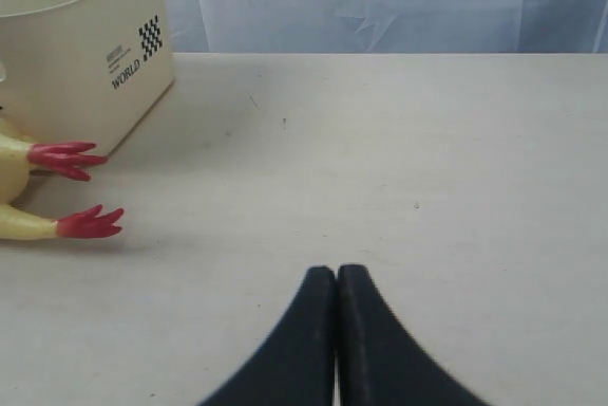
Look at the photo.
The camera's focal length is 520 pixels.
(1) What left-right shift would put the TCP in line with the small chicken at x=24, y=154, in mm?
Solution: Left 204mm
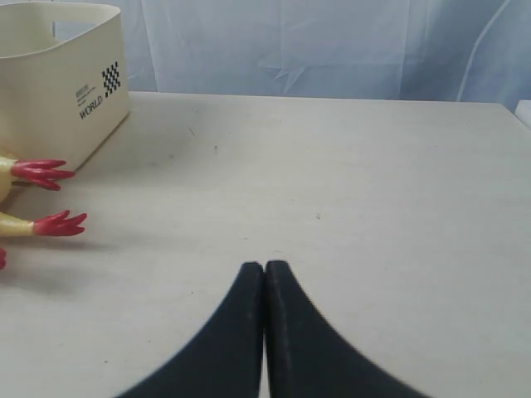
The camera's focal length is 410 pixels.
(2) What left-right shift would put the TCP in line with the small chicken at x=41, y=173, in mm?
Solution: Left 181mm
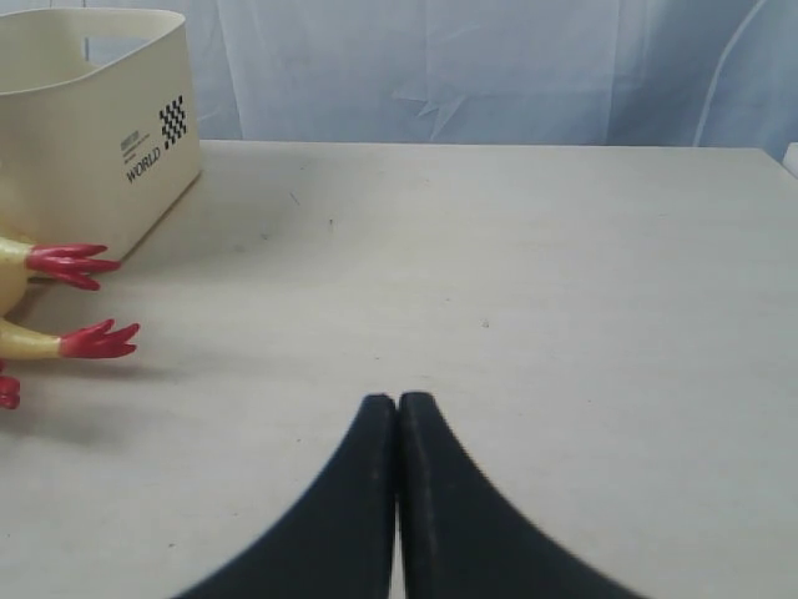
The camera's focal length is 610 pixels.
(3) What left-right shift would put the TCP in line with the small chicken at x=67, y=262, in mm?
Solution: Left 179mm
